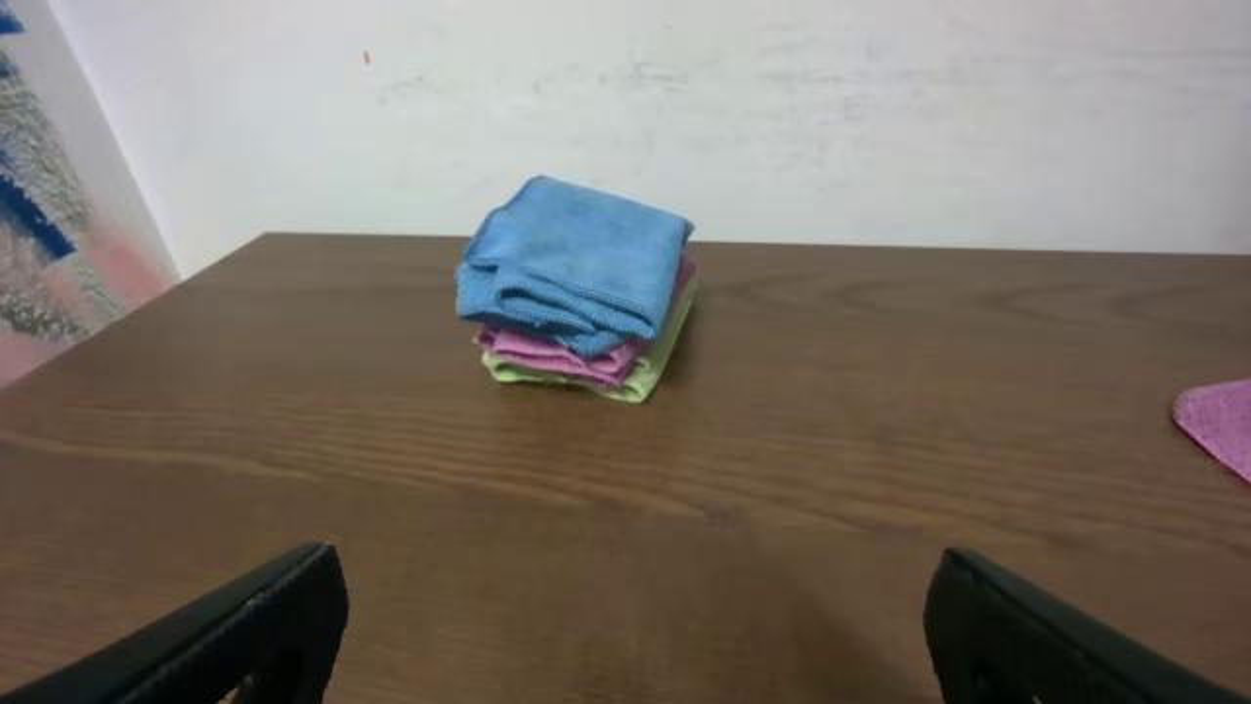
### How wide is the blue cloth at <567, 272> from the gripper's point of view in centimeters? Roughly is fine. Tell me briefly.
The real-world width of the blue cloth at <567, 272> is close to 13 cm.

